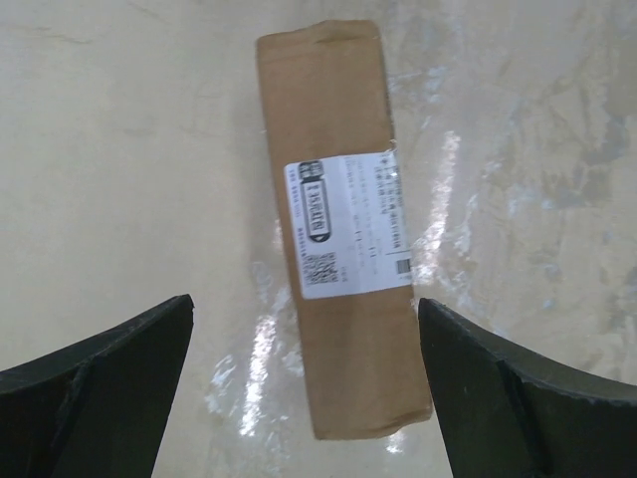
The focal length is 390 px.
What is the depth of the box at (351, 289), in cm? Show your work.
Actual span ≈ 23.2 cm
Opposite edges: (315, 26), (372, 437)
Span in the image = sqrt((372 - 315)^2 + (437 - 26)^2) = 415 px
Distance from the camera = focal length * actual span / span in the image = 390 * 23.2 / 415 = 21.8 cm
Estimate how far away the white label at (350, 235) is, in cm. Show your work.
Actual span ≈ 7.5 cm
Opposite edges: (339, 157), (358, 293)
Span in the image = sqrt((358 - 339)^2 + (293 - 157)^2) = 137 px
Distance from the camera = focal length * actual span / span in the image = 390 * 7.5 / 137 = 21.4 cm
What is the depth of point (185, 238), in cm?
28.9
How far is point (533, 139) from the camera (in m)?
0.296
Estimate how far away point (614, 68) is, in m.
0.297
